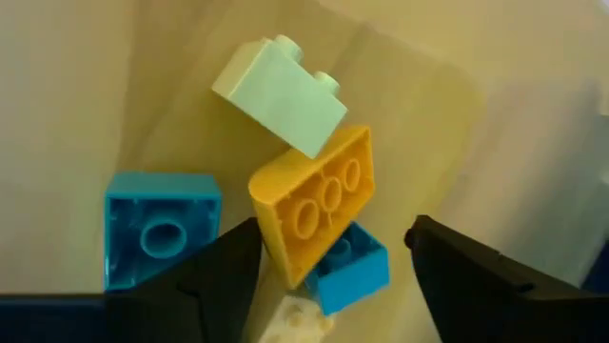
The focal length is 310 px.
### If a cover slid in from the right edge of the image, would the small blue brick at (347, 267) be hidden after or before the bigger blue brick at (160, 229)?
Before

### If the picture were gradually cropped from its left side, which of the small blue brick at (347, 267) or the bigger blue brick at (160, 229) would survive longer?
The small blue brick

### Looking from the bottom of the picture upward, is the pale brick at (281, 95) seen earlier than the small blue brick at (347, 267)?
No

